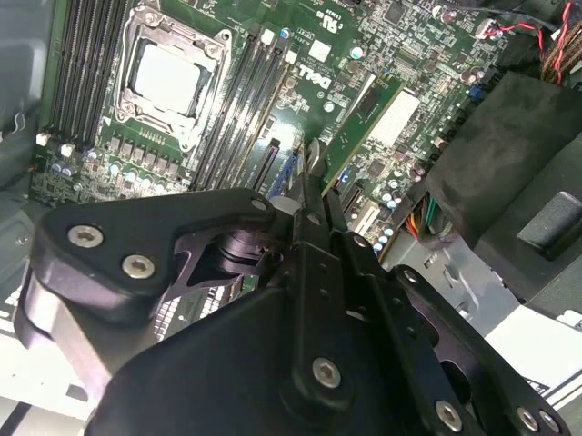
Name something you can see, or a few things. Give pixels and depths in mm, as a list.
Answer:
- ram (373,118): 156 mm

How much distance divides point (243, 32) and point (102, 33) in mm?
104

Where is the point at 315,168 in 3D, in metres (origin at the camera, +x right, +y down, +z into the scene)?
(0.012, -0.022, 0.172)

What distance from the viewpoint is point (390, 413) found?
0.070m

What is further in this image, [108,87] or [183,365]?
[108,87]

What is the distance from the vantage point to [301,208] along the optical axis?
13.7 centimetres

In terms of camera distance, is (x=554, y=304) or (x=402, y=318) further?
(x=554, y=304)

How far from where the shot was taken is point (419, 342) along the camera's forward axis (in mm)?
84

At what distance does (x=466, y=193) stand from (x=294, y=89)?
0.147 metres

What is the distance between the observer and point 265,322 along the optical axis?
0.263 feet

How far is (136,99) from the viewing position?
28.1cm

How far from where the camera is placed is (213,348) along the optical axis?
6.8cm

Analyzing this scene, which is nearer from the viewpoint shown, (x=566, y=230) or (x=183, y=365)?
(x=183, y=365)

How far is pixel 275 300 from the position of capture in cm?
8.8

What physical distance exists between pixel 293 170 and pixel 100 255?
221 mm

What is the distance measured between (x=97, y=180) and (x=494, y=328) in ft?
1.078

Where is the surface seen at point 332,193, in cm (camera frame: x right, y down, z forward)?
(1.9, -1.0, 16.3)

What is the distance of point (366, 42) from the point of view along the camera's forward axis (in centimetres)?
26.3
